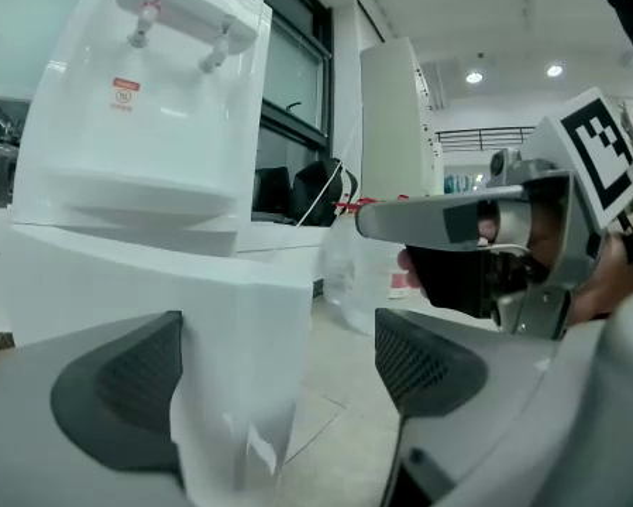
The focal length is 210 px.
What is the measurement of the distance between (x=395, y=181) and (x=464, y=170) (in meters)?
6.654

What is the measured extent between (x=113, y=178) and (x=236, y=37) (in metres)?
0.297

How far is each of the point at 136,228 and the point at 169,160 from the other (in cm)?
9.8

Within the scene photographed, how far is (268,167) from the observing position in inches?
54.82

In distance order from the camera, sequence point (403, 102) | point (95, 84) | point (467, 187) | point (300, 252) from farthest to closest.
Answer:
point (467, 187) > point (403, 102) > point (300, 252) > point (95, 84)

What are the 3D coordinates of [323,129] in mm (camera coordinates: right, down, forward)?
(82, -950, 1482)

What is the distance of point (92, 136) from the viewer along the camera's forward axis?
0.426ft

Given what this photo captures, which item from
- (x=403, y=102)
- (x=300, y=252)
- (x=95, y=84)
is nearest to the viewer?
(x=95, y=84)

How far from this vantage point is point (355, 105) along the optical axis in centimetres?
137.3

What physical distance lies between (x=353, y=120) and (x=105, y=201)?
164.4 centimetres

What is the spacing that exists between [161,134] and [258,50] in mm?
223

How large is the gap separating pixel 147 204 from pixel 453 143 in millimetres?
8242

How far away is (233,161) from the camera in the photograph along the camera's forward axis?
27.2 centimetres

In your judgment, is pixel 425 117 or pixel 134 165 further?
pixel 425 117

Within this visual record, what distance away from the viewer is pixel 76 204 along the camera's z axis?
4.79 inches

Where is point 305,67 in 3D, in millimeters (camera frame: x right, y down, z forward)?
(-30, -1408, 1260)

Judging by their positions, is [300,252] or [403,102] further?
[403,102]

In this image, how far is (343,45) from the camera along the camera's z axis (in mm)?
1326

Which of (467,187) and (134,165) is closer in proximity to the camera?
(134,165)

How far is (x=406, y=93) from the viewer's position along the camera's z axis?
1180 mm

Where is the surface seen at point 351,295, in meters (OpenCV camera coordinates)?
(0.147, 0.176, 0.906)

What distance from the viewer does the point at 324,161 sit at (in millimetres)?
1118

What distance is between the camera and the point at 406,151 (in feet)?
4.141
